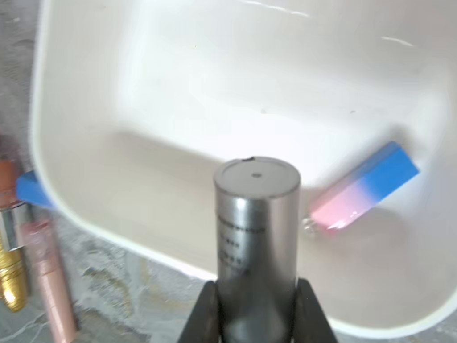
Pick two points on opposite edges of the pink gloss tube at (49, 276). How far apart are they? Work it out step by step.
Actual size ≈ 10.8 cm
Opposite edges: (34, 222), (69, 342)
Apparent size = √((69 − 34)² + (342 − 222)²) = 125 px
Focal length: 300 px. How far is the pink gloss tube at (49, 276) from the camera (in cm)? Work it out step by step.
Distance from the camera = focal length × actual size ÷ apparent size = 300 × 10.8 ÷ 125 = 25.9 cm
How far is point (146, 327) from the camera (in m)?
0.259
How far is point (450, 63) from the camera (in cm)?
18.4
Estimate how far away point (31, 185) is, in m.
0.236
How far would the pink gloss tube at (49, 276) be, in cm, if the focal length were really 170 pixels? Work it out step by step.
Distance from the camera = focal length × actual size ÷ apparent size = 170 × 10.8 ÷ 125 = 14.7 cm
